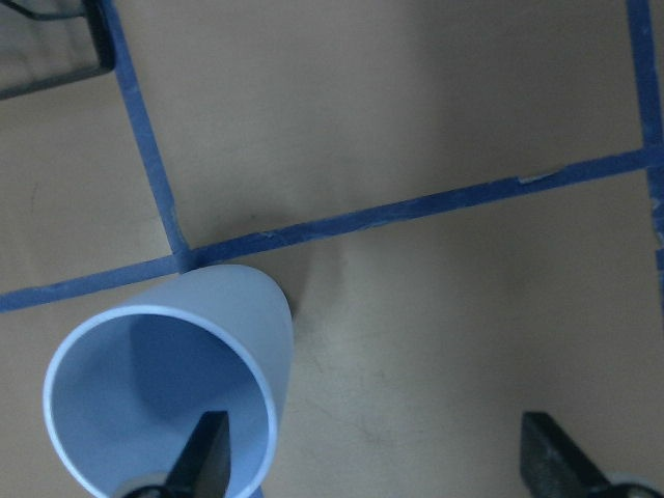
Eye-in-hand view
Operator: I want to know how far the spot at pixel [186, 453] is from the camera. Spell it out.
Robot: Five inches.
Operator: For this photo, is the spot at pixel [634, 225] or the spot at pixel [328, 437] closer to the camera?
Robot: The spot at pixel [634, 225].
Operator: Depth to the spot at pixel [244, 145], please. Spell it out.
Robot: Nine inches.
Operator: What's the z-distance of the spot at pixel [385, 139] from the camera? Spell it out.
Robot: Nine inches.
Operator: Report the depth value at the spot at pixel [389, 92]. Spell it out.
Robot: Nine inches.
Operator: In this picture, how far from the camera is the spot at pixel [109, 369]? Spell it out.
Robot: Eight inches.
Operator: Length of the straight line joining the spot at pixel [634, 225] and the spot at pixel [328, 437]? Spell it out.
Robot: Eight inches.
